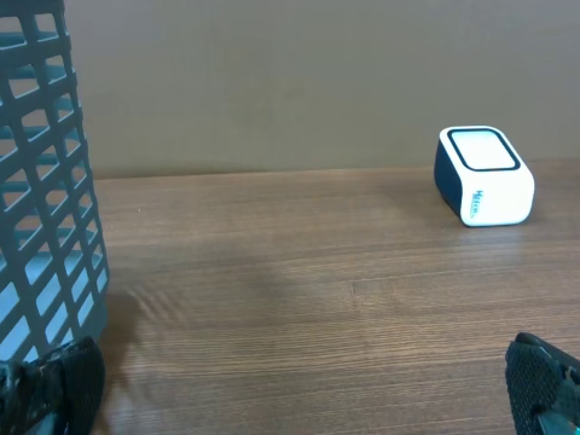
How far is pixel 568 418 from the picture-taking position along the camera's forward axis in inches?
2.64

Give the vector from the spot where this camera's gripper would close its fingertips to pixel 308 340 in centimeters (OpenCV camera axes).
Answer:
(1.2, 6.7, 22.8)

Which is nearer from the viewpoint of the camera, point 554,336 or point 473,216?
point 554,336

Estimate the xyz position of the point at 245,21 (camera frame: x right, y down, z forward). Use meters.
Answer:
(-0.059, -0.263, 0.527)

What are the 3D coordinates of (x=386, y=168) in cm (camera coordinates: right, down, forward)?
(15.5, -7.8, 62.5)

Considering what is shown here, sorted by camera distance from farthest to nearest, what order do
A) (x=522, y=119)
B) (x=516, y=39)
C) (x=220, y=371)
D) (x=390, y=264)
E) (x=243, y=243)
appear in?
1. (x=522, y=119)
2. (x=516, y=39)
3. (x=243, y=243)
4. (x=390, y=264)
5. (x=220, y=371)

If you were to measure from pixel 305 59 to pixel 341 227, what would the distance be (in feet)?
0.824

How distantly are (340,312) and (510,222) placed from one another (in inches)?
10.20

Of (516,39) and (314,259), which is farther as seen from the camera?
(516,39)

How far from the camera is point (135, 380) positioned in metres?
0.296

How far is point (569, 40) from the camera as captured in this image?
1.784 feet

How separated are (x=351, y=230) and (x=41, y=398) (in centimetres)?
41.1

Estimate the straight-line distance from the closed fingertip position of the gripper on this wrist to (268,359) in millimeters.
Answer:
227

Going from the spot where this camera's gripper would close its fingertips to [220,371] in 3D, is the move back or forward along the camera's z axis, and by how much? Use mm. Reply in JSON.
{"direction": "forward", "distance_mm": 205}

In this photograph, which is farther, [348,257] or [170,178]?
[170,178]

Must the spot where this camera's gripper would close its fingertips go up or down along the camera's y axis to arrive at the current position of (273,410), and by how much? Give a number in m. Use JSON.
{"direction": "down", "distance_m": 0.099}

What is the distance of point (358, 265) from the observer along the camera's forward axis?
0.408 meters

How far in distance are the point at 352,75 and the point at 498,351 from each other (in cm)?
41.5

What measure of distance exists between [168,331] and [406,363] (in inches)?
7.78

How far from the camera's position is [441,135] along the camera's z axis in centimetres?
50.5

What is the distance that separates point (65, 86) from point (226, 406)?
241mm

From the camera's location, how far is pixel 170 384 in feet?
0.955

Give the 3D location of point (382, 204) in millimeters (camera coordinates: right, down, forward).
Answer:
(124, -17, 520)

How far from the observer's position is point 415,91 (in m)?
0.577

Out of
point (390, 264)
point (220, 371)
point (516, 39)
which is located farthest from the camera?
point (516, 39)

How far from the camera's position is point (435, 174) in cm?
54.6

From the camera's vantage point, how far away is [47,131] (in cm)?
23.9
